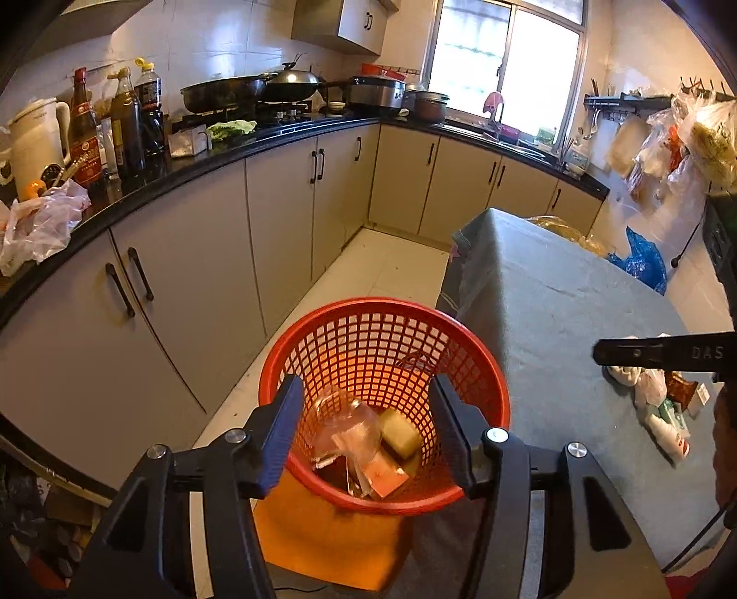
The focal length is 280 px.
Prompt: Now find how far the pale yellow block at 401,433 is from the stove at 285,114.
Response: 42.4 inches

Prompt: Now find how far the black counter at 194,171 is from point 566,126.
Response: 91.1 inches

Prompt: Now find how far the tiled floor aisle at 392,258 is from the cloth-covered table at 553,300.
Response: 53.5 inches

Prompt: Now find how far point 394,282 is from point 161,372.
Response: 47.3 inches

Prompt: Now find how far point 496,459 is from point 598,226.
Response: 73.5 inches

